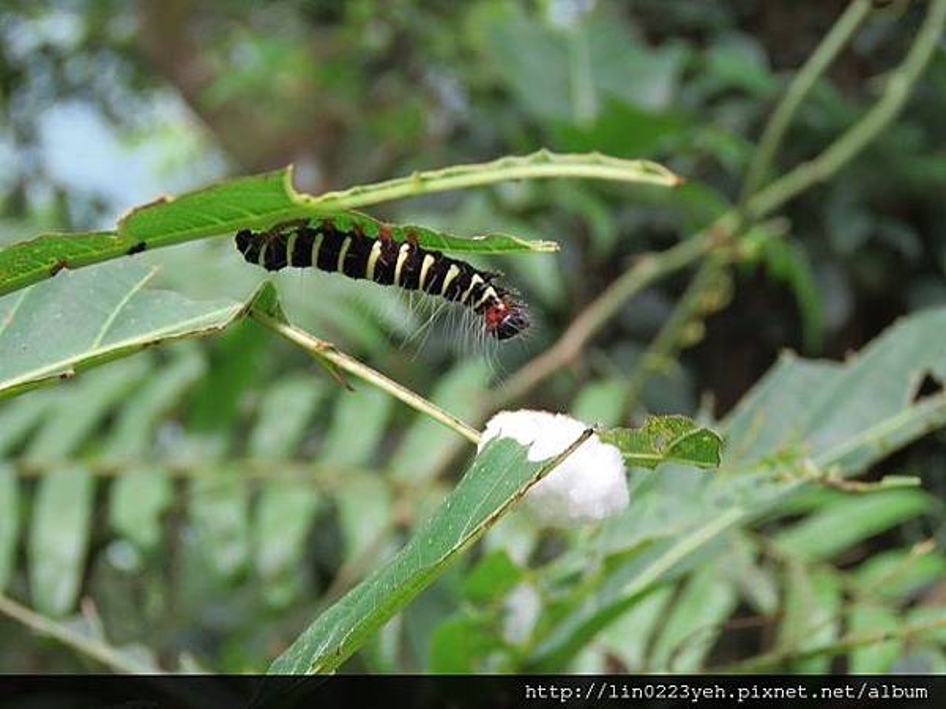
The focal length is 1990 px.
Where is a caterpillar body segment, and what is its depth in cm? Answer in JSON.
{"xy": [387, 267], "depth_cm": 29.6}
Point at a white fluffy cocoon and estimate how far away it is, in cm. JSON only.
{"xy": [573, 476], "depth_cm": 27.0}
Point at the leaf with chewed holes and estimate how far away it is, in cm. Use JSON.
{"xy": [421, 556], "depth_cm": 24.4}
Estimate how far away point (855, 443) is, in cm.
36.6
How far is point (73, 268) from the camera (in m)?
0.276
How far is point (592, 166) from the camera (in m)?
0.285
